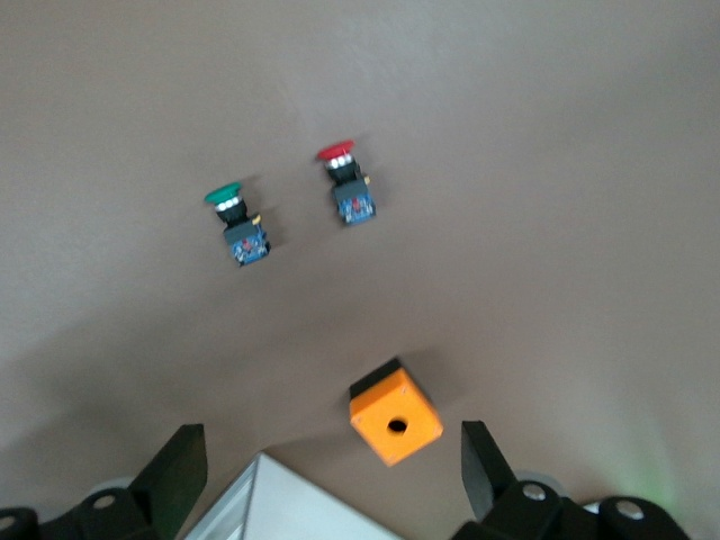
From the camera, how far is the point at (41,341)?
47.6 cm

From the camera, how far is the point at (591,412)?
55.1 cm

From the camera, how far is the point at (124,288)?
46.4 cm

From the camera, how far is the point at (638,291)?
50.2 cm

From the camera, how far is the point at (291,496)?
50.7 cm

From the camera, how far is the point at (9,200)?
43.0 cm

